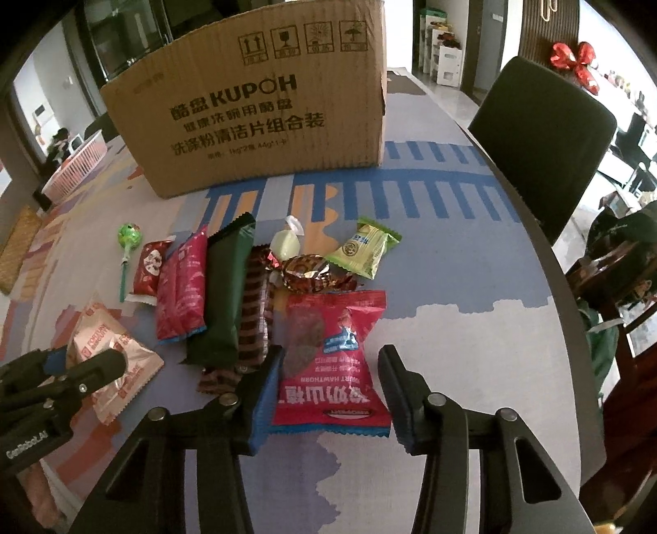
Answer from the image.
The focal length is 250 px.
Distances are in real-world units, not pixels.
dist the spot at <473, 464> to the spot at <312, 171>?
24.6 centimeters.
Give me the depth of the spot at <473, 464>.
9.2 centimeters.
When you look at this picture and think about how far things are from the camera, which would you say is nearer, the spot at <150, 260> or the spot at <338, 312>?
The spot at <338, 312>.
For the spot at <312, 171> and the spot at <315, 260>, which is farther from the camera?
The spot at <312, 171>.
Depth of the spot at <320, 467> from the viewer?
10.1 centimeters.
